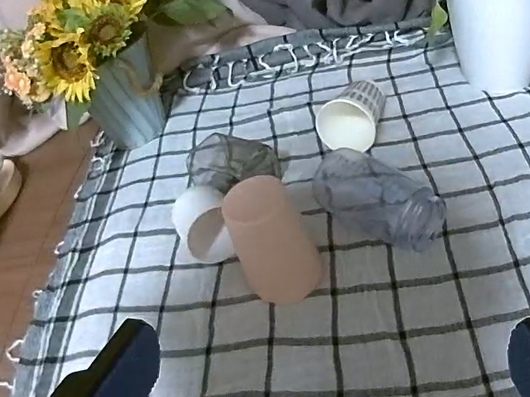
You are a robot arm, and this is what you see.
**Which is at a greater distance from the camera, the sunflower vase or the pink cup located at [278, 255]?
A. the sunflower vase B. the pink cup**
A.

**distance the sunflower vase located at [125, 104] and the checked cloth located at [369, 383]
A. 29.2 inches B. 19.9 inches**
B.

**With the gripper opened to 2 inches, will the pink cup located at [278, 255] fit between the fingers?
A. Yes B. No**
B.

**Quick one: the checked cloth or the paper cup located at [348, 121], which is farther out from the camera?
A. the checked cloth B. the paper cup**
B.

